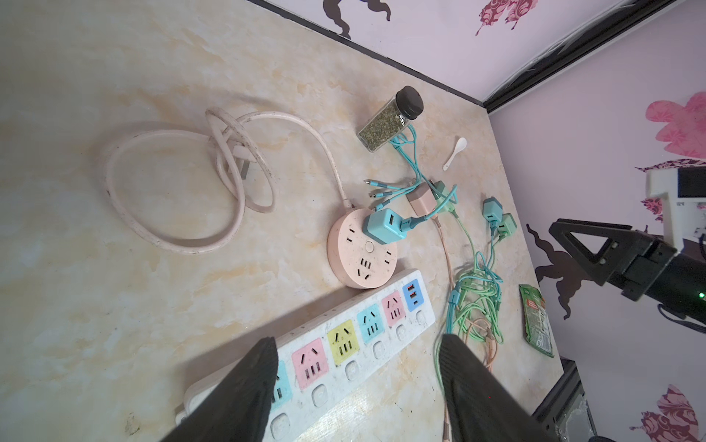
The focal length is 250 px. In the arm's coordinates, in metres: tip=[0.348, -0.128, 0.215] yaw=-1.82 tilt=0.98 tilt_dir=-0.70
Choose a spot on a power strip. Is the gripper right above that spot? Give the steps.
Power strip: pixel (332, 353)
Where the gripper would land: (246, 330)
Error right in the image: about 0.085 m
Error up in the image: about -0.023 m
Image right, in the arm's axes = (cos(yaw), sin(yaw)) = (cos(-1.82), sin(-1.82)) = (-0.247, -0.969)
Image up, in the arm's axes = (-sin(yaw), cos(yaw)) = (0.969, -0.247)
Move = error right * image right + error up * image up = 0.085 * (-0.247, -0.969) + (-0.023) * (0.969, -0.247) = (-0.043, -0.077) m
Target = tip + move = (0.348, -0.128) + (-0.043, -0.077) = (0.305, -0.205) m
Distance to move = sqrt((-0.043)^2 + (-0.077)^2) = 0.088 m
Lined up (within 0.02 m)? 0.088 >= 0.02, so no
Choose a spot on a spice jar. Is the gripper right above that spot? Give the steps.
Spice jar: pixel (403, 108)
Where the gripper would land: (246, 330)
Error right in the image: about 0.144 m
Error up in the image: about 0.261 m
Image right, in the arm's axes = (cos(yaw), sin(yaw)) = (cos(-1.82), sin(-1.82)) = (-0.247, -0.969)
Image up, in the arm's axes = (-sin(yaw), cos(yaw)) = (0.969, -0.247)
Move = error right * image right + error up * image up = 0.144 * (-0.247, -0.969) + 0.261 * (0.969, -0.247) = (0.217, -0.204) m
Target = tip + move = (0.348, -0.128) + (0.217, -0.204) = (0.565, -0.332) m
Distance to move = sqrt(0.217^2 + (-0.204)^2) = 0.298 m
Lined up (within 0.02 m)? 0.298 >= 0.02, so no
